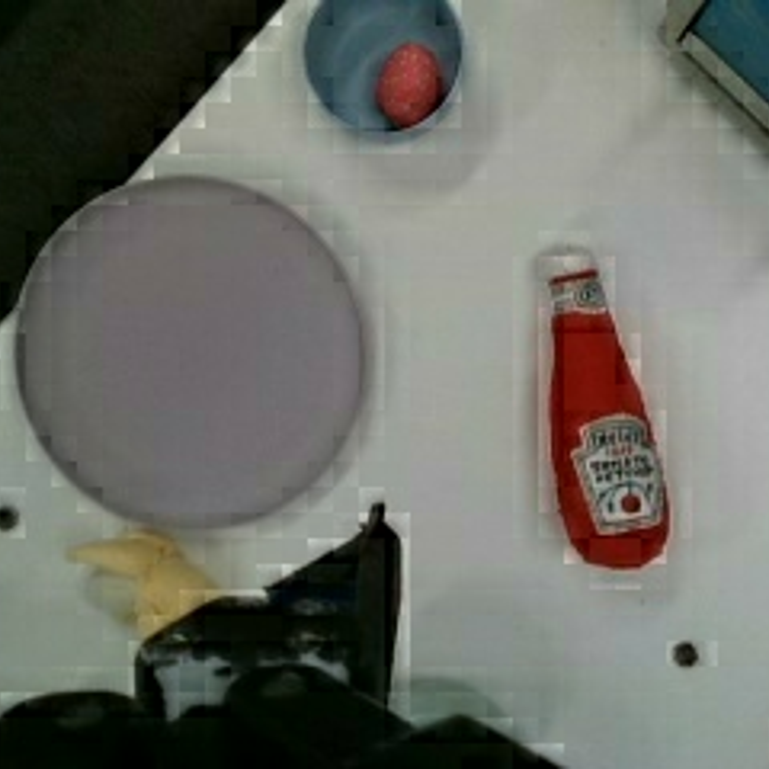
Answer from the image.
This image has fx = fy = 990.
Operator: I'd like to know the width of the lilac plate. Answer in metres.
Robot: 0.216 m
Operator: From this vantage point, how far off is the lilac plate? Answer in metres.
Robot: 0.631 m
